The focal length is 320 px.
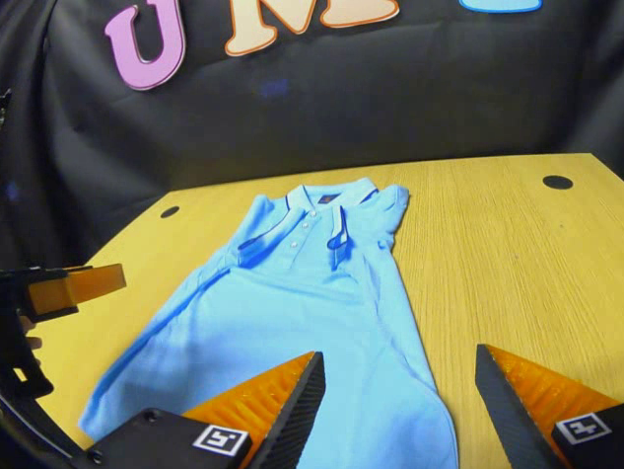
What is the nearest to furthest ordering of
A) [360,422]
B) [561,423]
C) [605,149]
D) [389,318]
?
[561,423]
[360,422]
[389,318]
[605,149]

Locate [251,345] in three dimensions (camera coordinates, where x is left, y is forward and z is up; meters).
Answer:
(0.073, 0.328, -0.137)

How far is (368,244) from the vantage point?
1.312 ft

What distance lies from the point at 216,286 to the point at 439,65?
1.855ft

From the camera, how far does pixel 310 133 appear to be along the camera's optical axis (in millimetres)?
632

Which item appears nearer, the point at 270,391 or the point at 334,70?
the point at 270,391

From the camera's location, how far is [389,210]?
45.4cm

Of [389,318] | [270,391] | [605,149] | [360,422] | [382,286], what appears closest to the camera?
[270,391]

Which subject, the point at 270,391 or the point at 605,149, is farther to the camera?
the point at 605,149

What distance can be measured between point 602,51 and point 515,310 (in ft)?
2.11

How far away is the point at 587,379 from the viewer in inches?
6.41

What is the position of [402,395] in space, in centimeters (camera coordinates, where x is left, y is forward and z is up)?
(-6.8, 23.1, -15.9)

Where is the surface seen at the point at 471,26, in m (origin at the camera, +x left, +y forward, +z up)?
(-0.259, 0.397, 0.434)

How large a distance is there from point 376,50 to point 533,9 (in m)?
0.33

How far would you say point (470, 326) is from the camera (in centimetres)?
26.3

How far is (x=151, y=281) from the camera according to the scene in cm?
49.2

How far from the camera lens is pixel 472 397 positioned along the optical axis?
0.20 meters

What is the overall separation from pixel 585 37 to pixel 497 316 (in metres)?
0.64

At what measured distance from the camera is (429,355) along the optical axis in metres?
0.25

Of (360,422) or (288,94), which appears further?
(288,94)

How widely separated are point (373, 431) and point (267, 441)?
7.24 inches

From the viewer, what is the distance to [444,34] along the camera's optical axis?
1.393ft

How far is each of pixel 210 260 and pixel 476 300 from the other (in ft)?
1.23
